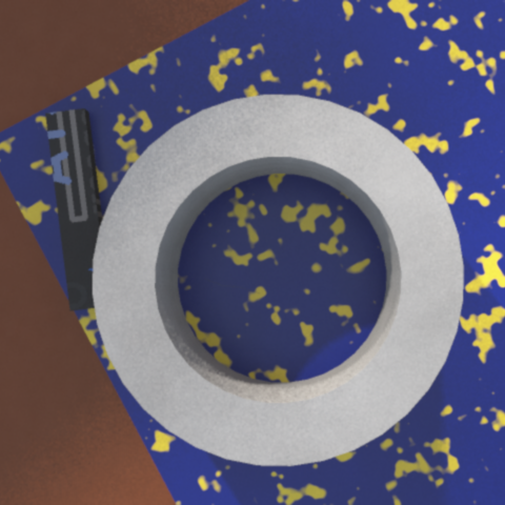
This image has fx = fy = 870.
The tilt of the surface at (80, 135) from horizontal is 0 degrees.
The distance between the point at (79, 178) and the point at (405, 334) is 130mm.
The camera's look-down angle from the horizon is 86 degrees.
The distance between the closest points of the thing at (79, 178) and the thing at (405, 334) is 5mm.
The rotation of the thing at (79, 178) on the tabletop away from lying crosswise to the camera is 83 degrees.
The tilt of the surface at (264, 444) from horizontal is 0 degrees.
